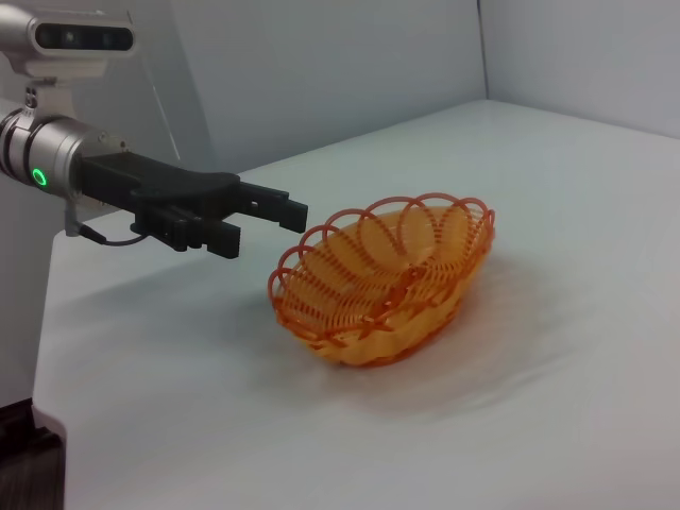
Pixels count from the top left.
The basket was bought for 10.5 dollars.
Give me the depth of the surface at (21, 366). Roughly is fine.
1146 millimeters
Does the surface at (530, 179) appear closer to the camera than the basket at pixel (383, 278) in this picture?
no
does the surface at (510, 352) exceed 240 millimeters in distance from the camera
yes
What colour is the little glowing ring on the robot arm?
Bright green
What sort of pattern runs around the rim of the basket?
The rim has a row of open, overlapping loops.
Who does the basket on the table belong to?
I can't tell who owns the basket from the photo.
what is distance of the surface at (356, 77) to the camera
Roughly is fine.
845 millimeters
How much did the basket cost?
The basket cost 10.5 dollars.
